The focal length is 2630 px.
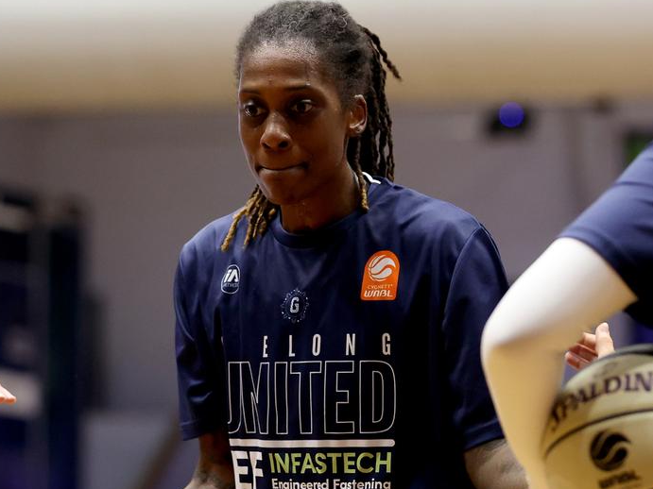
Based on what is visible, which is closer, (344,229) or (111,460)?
(344,229)

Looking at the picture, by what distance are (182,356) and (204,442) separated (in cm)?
18

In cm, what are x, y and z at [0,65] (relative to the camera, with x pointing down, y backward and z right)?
(-85, -1241, -154)

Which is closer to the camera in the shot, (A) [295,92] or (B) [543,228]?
(A) [295,92]

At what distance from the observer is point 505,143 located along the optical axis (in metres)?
22.1

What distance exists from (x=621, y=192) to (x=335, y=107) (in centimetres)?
160

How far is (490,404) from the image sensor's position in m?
4.64

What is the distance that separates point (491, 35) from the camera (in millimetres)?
12013

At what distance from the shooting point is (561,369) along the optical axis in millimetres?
3427

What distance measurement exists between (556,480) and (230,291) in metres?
1.64

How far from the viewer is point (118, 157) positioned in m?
23.3

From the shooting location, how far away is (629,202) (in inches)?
128

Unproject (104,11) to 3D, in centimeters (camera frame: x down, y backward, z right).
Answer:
(-106, -1202, -101)

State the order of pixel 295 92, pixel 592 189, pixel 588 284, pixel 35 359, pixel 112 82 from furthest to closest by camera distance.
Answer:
pixel 592 189 → pixel 35 359 → pixel 112 82 → pixel 295 92 → pixel 588 284

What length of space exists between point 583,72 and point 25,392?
6620mm

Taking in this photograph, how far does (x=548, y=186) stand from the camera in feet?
71.7

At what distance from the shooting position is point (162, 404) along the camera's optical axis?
893 inches

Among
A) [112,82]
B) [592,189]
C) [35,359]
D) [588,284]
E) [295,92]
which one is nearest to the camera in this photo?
[588,284]

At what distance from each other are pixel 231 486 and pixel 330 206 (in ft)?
1.99

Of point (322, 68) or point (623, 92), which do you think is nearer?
point (322, 68)

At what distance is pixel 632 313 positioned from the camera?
3408 mm

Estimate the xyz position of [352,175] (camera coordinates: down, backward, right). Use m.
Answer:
(-0.13, -5.10, 0.05)

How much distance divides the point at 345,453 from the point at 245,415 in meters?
0.29
